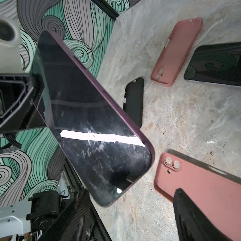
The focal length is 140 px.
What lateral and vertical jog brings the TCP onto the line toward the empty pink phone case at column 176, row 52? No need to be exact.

right 114mm, up 74mm

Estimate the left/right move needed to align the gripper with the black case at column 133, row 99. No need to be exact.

right 14mm

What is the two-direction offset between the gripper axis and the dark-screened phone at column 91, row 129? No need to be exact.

left 29mm, up 33mm

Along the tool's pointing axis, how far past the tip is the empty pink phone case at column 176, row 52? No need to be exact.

293mm

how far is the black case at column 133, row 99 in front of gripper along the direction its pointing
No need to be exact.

317mm

